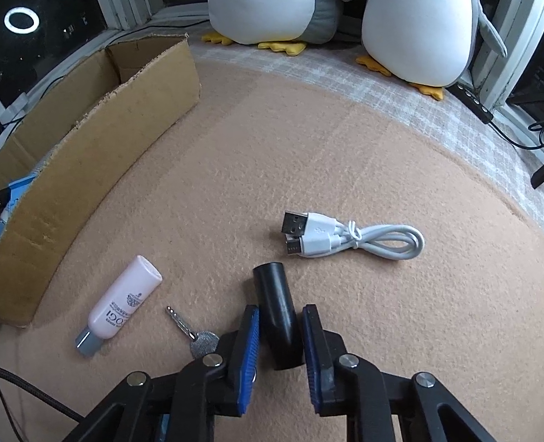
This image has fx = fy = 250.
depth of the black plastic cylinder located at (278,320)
104 mm.
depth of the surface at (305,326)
96 mm.
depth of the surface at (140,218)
153 mm.
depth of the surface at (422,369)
103 mm.
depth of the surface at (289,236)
133 mm.
